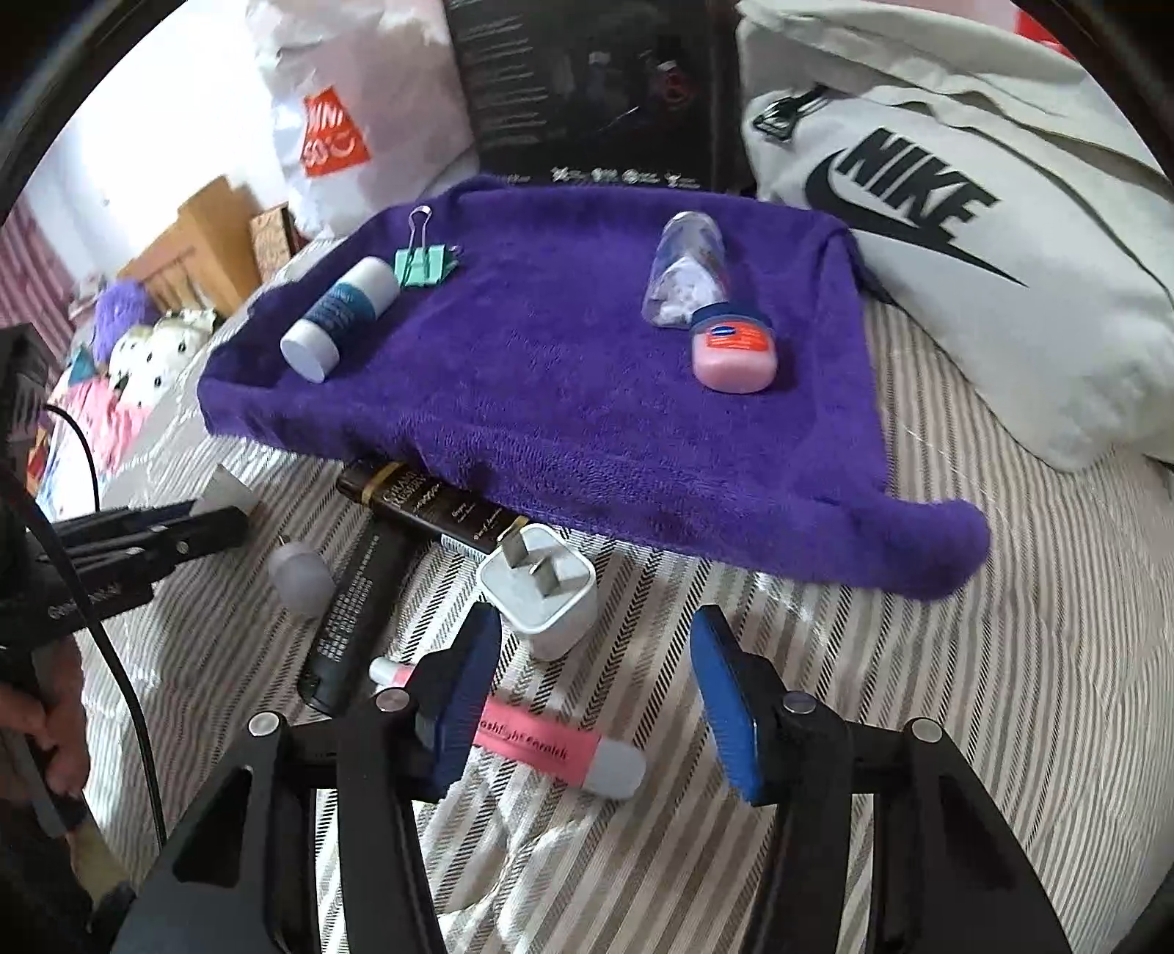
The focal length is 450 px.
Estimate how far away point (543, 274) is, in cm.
23.7
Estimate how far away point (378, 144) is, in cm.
25.6
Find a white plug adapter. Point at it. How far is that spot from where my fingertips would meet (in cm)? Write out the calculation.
Where the fingertips would meet: at (601, 623), depth ≈ 12.9 cm
White plug adapter: at (542, 587), depth ≈ 11.3 cm
Ahead = object depth - fingertip depth = 11.3 - 12.9 = -1.6 cm
Right of the fingertips ≈ -1.5 cm
Down from the fingertips ≈ -1.4 cm
Total distance = √(ahead² + right² + down²) = √((-1.6)² + (-1.5)² + (-1.4)²) = 2.6 cm
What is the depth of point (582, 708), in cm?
12.2
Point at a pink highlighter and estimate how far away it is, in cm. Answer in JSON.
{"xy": [542, 744], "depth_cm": 10.8}
